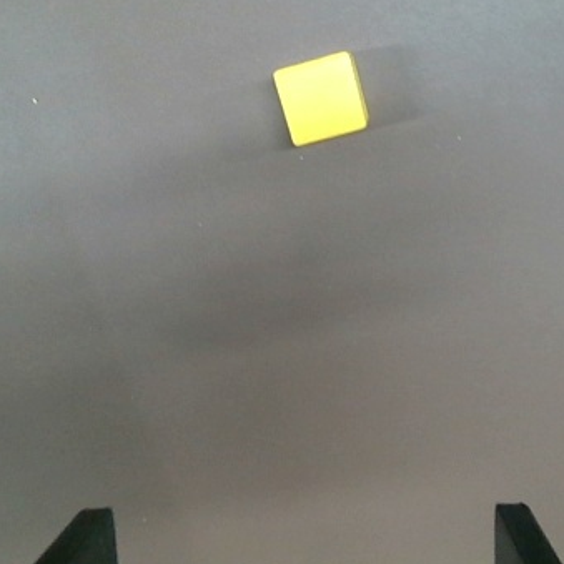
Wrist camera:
> How far does the hand have to reach forward to get level with the yellow block in inches? Tell me briefly.
Around 10.6 inches forward.
> The yellow block: how far above or below the gripper axis, as the wrist camera sees it in inches? Tell me briefly.
Looks like 6.0 inches up.
